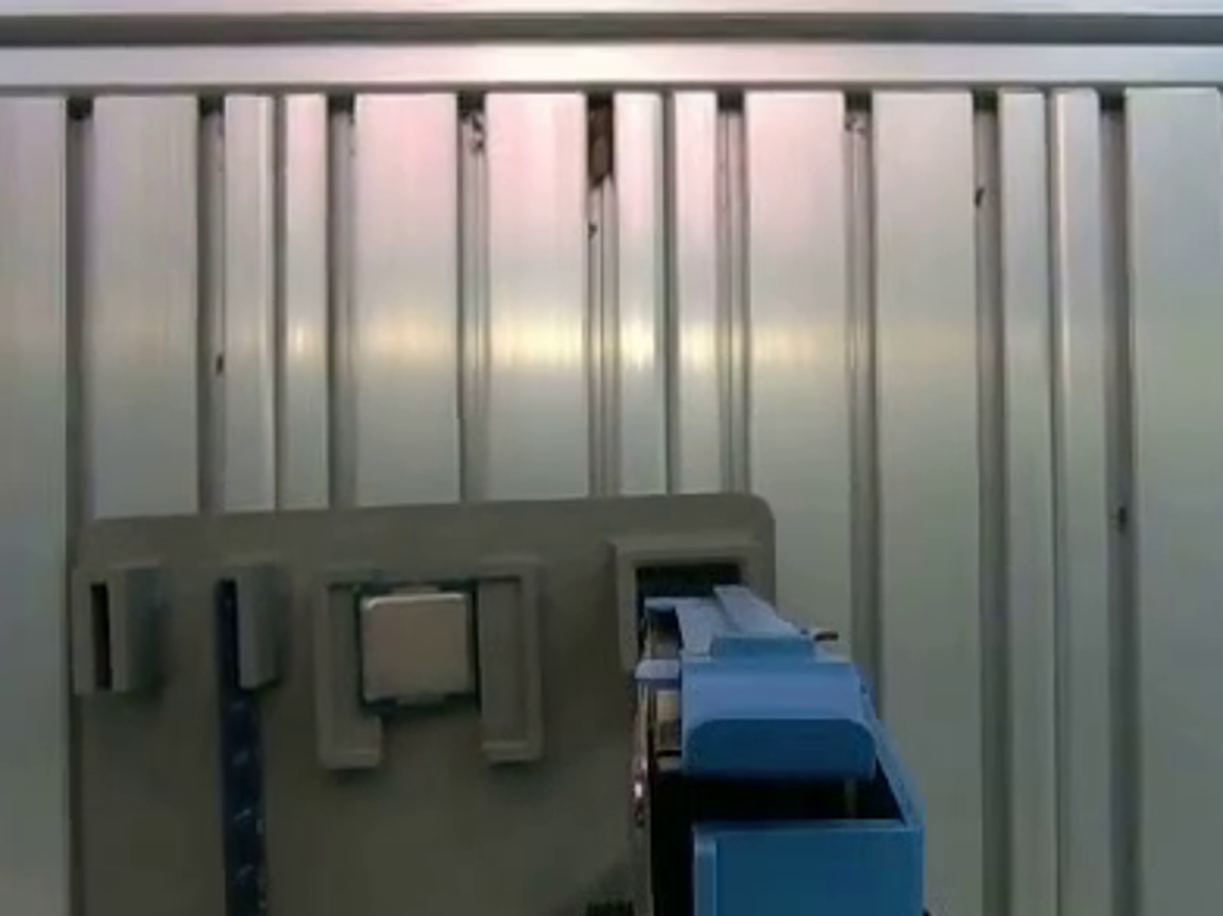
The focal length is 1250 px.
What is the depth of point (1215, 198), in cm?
38.8
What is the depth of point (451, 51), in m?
0.381
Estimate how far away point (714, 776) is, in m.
0.117
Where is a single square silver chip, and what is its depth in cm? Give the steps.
Position in the image: (414, 642)
Edges: (361, 647), (473, 647)
Apparent size = 473 - 361 = 112 px
Physical size ≈ 3.2 cm
Distance from the camera = focal length · physical size / apparent size = 1250 · 3.2 / 112 = 35.7 cm
